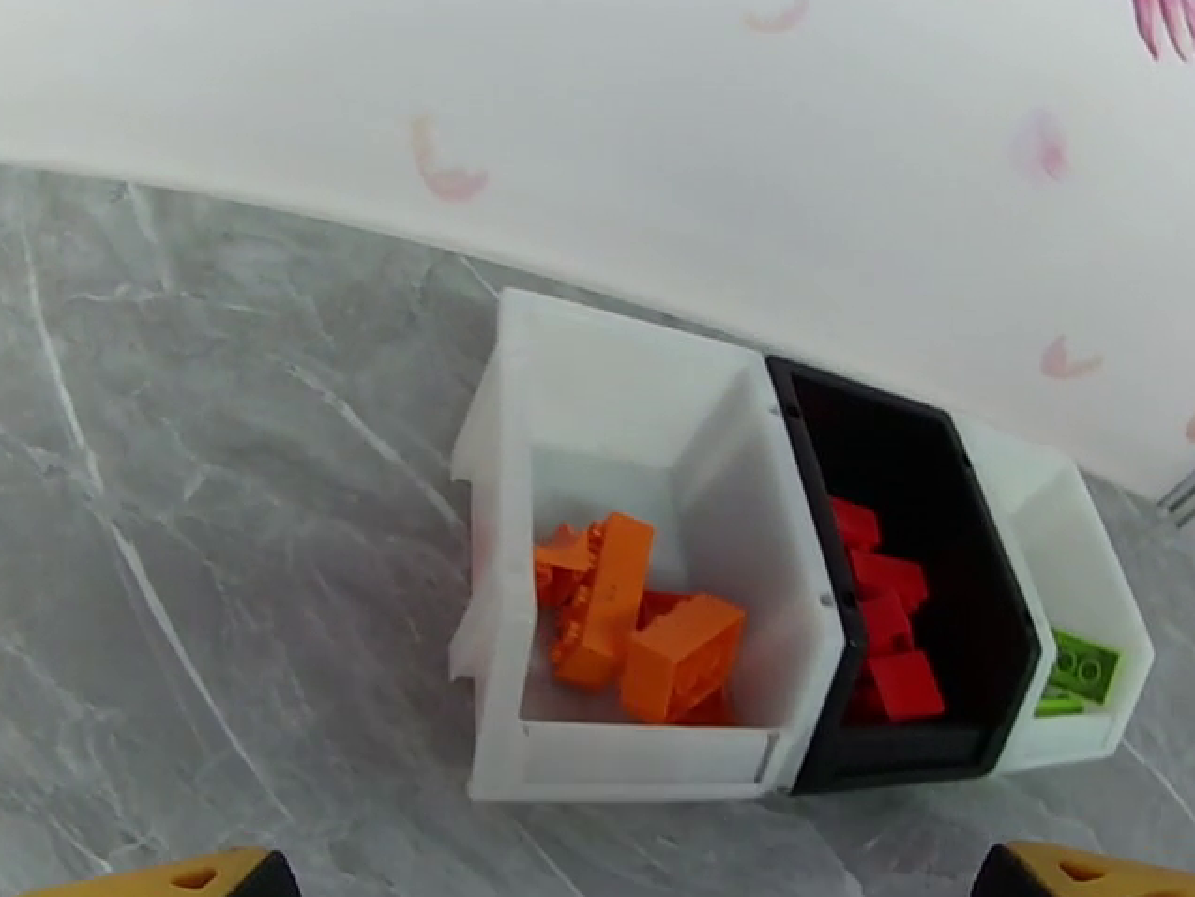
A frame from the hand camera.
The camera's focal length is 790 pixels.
| camera range to the black plastic bin | 0.39 meters |
| the orange lego seen at [681, 657] camera depth | 0.26 meters |
| the orange lego seen at [681, 657] overall length | 0.06 meters |
